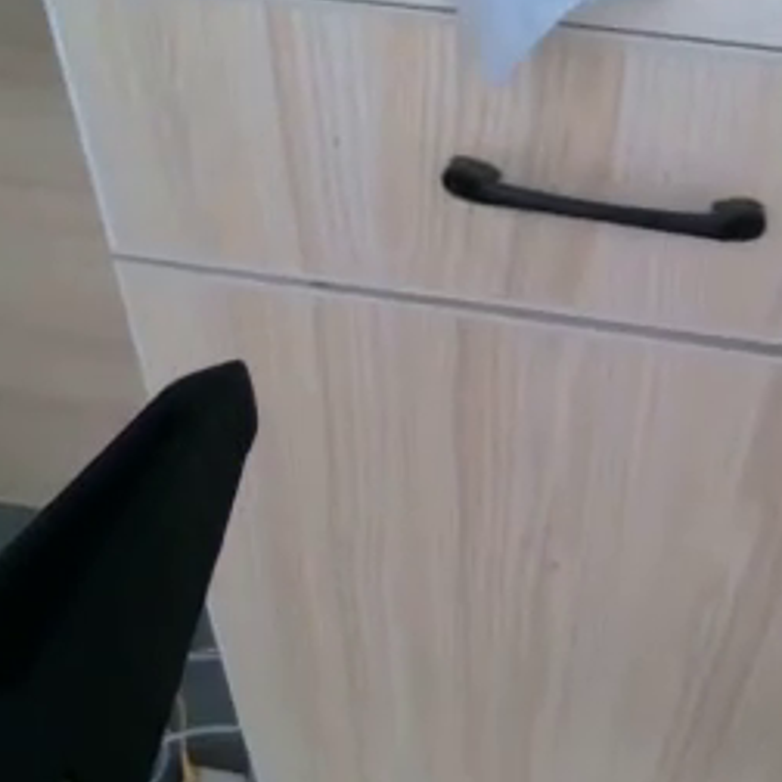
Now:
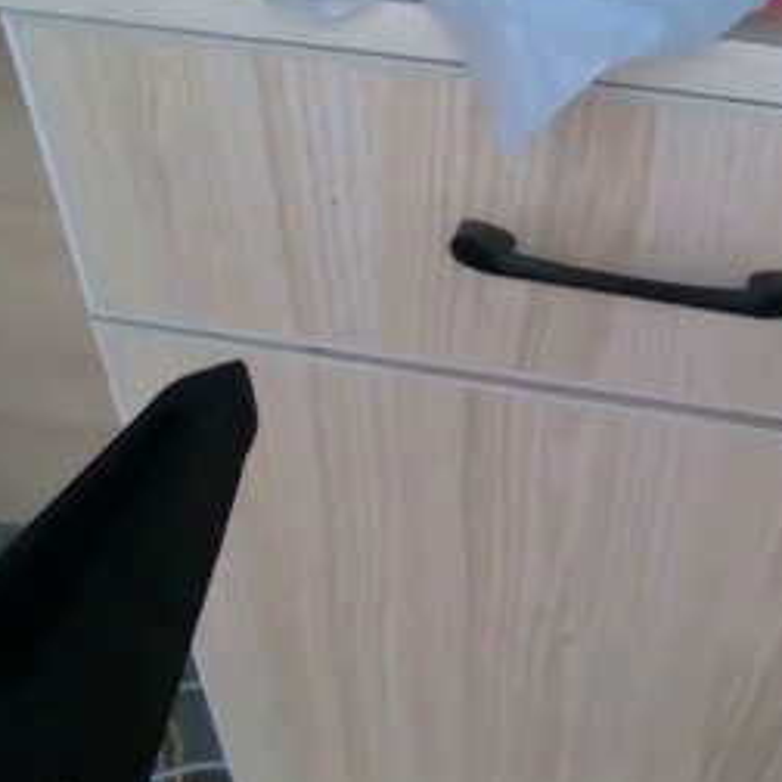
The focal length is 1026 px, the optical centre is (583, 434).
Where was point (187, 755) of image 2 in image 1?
[194, 720]
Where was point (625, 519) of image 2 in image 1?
[605, 442]
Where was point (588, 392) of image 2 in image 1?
[569, 319]
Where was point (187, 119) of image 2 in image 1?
[204, 66]
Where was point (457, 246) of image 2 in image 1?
[449, 179]
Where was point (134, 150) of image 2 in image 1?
[156, 96]
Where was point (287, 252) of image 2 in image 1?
[294, 191]
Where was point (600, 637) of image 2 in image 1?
[585, 561]
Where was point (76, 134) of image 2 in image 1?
[102, 82]
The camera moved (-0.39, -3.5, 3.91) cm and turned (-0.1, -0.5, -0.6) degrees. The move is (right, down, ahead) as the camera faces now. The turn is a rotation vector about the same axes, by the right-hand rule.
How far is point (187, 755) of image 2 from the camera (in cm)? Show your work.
In image 1: (194, 720)
Lens distortion: small
With the camera's turn undone = (194, 720) rotated by (0.1, 0.5, 0.6) degrees = (201, 713)
Parallax in y = 713 − 755 = -42 px
Pixels from centre = 713 − 434 = 279 px
Depth = (focal length × move down − pixels from centre × move ahead) ÷ parallax = (1026 × (-3.5) − 279 × 3.91) ÷ (-42) = (-3591 − 1090.89) ÷ (-42) = -4681.89 ÷ (-42) = 111.5 cm
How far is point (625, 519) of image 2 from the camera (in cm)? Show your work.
In image 1: (605, 442)
Lens distortion: small
With the camera's turn undone = (605, 442) rotated by (0.1, 0.5, 0.6) degrees = (614, 440)
Parallax in y = 440 − 519 = -79 px
Pixels from centre = 440 − 434 = 6 px
Depth = (focal length × move down − pixels from centre × move ahead) ÷ parallax = (1026 × (-3.5) − 6 × 3.91) ÷ (-79) = (-3591 − 23.46) ÷ (-79) = -3614.46 ÷ (-79) = 45.8 cm
